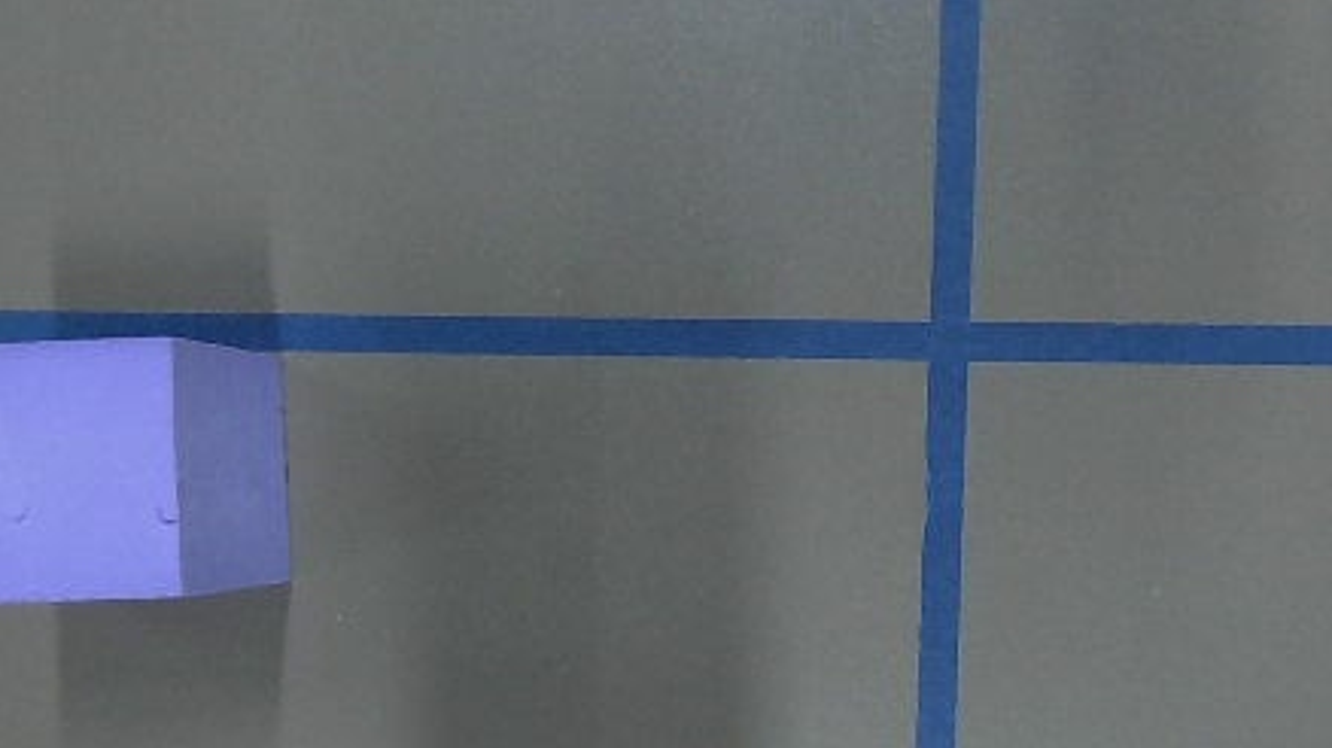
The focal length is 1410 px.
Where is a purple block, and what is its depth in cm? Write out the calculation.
Location: (101, 469)
Edge pixels: (103, 342), (112, 598)
Span in the image = sqrt((112 - 103)^2 + (598 - 342)^2) = 256 px
True span ≈ 5.9 cm
Depth = focal length * true span / span in the image = 1410 * 5.9 / 256 = 32.5 cm
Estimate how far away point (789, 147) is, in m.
0.36
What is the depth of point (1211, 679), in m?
0.35
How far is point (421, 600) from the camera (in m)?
0.38
